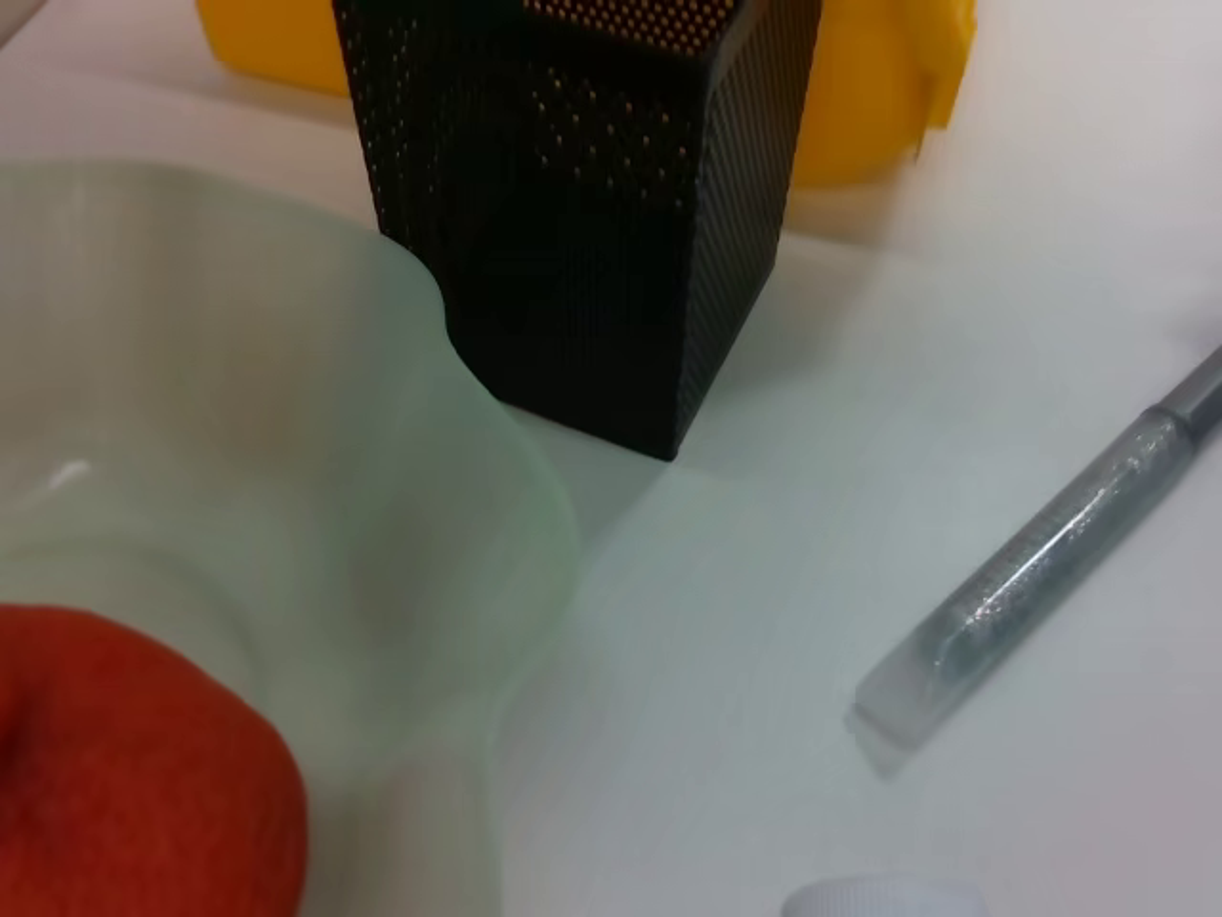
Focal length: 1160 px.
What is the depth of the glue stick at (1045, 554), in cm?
24.6
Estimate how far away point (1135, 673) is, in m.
0.241
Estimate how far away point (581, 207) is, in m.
0.217
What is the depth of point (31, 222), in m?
0.250
